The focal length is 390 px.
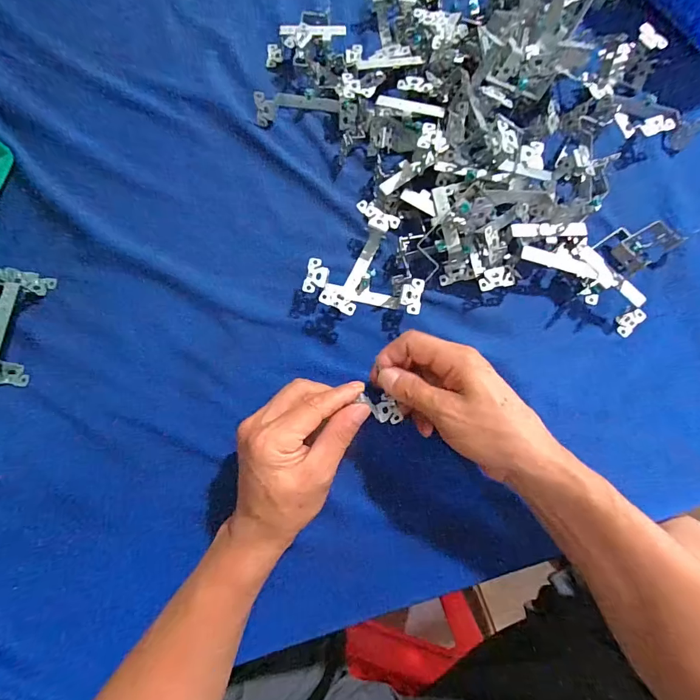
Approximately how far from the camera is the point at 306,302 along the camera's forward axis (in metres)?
0.377

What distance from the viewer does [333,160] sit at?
0.410 metres

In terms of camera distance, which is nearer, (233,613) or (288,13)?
(233,613)

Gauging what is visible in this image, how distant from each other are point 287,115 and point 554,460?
409mm

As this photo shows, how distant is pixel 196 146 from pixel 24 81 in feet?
0.688

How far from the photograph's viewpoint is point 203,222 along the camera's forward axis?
1.300 feet

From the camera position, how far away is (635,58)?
417mm

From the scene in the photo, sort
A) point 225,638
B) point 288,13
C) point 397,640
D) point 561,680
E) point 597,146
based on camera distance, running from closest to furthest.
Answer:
point 225,638, point 561,680, point 597,146, point 288,13, point 397,640

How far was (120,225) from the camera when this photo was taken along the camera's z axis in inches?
15.66

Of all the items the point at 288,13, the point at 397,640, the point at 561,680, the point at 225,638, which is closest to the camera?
the point at 225,638

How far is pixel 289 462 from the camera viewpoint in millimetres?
268

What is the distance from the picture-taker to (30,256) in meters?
0.389

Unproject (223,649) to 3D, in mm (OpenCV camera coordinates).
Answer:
(-89, 210, 276)

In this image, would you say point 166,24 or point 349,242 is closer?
point 349,242

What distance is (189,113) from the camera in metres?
0.427

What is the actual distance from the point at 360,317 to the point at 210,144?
249 mm

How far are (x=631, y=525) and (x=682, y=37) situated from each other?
0.532m

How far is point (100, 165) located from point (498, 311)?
430 millimetres

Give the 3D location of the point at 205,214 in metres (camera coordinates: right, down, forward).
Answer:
(-0.146, -0.137, 0.399)

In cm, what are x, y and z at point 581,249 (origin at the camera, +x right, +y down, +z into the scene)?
(21.7, -9.5, 37.0)

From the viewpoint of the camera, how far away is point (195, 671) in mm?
266

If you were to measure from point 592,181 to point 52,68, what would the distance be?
1.945 ft
